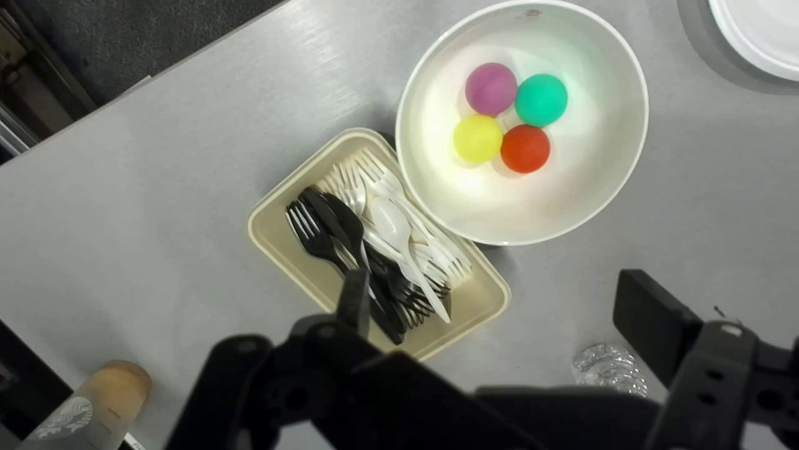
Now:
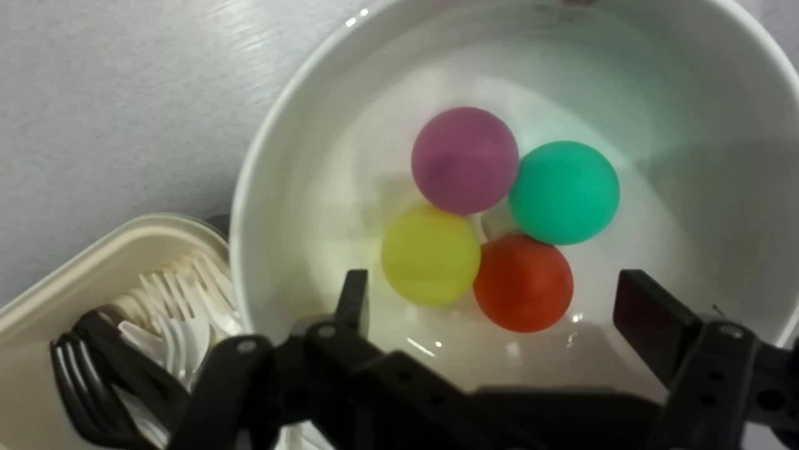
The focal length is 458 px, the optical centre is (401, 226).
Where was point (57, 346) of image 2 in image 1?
[290, 208]
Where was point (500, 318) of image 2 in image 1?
[514, 166]
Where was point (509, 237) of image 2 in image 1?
[516, 126]
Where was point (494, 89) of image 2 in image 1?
[504, 52]
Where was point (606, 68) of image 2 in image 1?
[556, 37]
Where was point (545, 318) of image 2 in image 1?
[536, 165]
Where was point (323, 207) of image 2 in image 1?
[424, 120]
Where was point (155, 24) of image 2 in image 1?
[335, 37]
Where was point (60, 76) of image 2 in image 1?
[290, 68]
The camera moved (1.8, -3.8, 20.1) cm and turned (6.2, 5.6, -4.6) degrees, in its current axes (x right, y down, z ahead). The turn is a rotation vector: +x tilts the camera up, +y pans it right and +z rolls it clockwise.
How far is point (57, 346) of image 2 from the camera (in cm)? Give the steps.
Match in image 1: (290, 208)
Lens distortion: small
With the camera's turn undone = (290, 208) rotated by (-6.2, -5.6, 4.6) degrees = (241, 247)
Parallax in x = 241 - 57 = 184 px
Pixels from centre = 241 - 401 = -160 px
Depth = (focal length * move right - pixels from centre * move ahead) / parallax = (458 * 1.8 - (-160) * 20.1) / 184 = (824.4 - (-3216)) / 184 = 4040.4 / 184 = 22.0 cm
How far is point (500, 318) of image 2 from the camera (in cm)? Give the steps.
Match in image 1: (514, 166)
Lens distortion: small
With the camera's turn undone = (514, 166) rotated by (-6.2, -5.6, 4.6) degrees = (469, 224)
Parallax in y = 224 - 318 = -94 px
Pixels from centre = 224 - 226 = -2 px
Depth = (focal length * move down - pixels from centre * move ahead) / parallax = (458 * (-3.8) - (-2) * 20.1) / (-94) = (-1740.4 - (-40.2)) / (-94) = -1700.2 / (-94) = 18.1 cm
